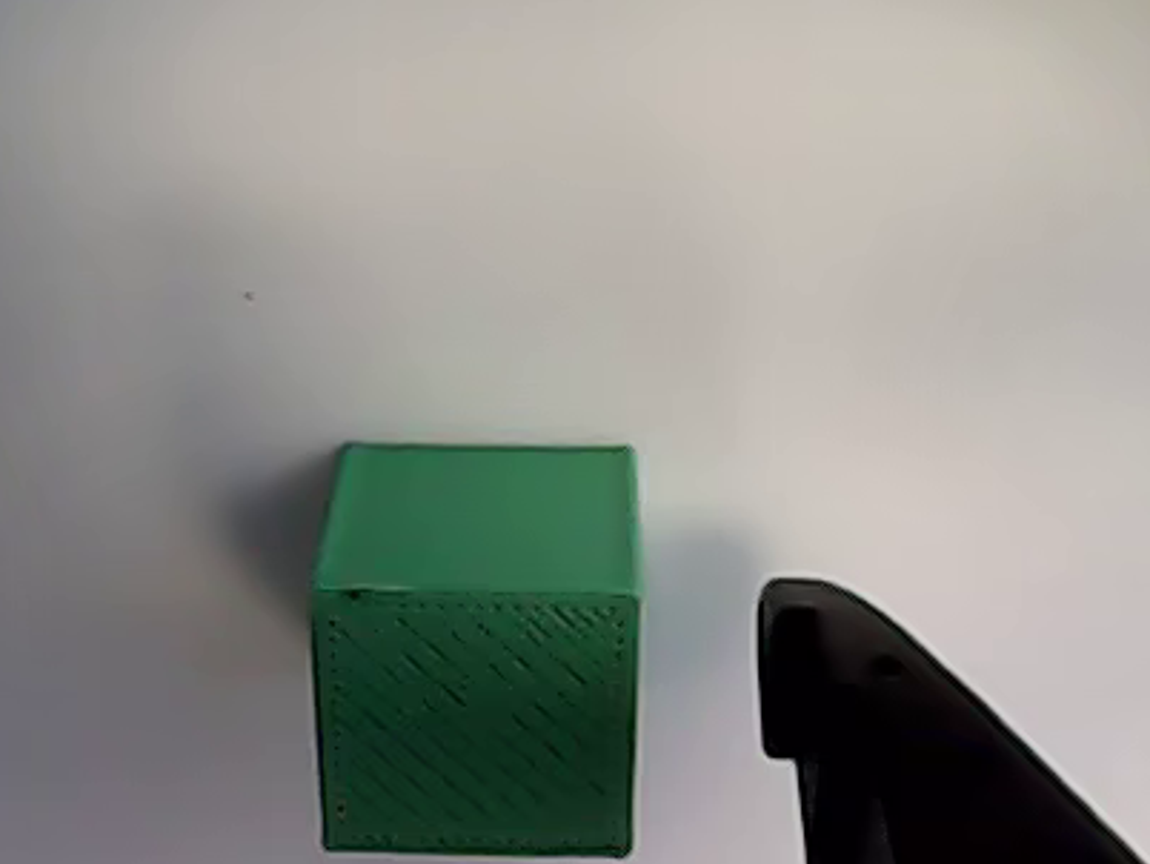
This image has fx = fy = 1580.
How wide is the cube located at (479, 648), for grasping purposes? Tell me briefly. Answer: The width of the cube located at (479, 648) is 2.1cm.
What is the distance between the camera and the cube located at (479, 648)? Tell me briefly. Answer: The z-distance from the camera to the cube located at (479, 648) is 10.0cm.
